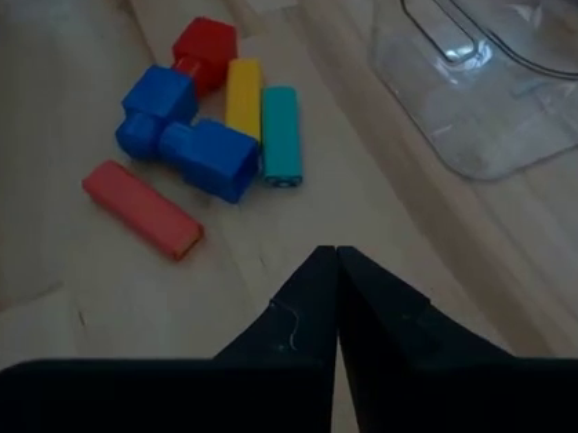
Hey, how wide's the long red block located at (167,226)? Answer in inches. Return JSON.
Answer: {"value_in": 1.0}
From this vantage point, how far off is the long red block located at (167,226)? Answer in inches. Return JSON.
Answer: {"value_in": 9.9}
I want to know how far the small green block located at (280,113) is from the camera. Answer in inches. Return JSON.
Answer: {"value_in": 11.9}
